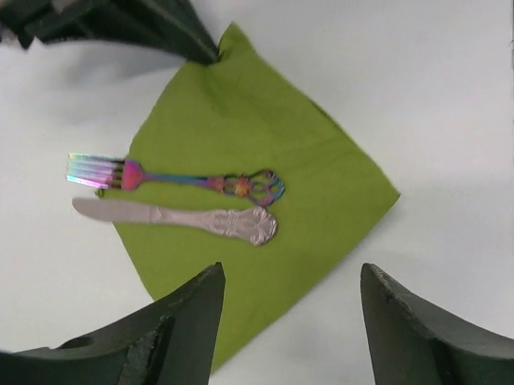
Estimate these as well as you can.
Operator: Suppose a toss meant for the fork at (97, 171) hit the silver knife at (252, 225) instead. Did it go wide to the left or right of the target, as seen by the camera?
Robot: Right
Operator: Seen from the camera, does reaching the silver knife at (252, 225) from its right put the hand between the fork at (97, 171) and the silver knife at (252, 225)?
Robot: No
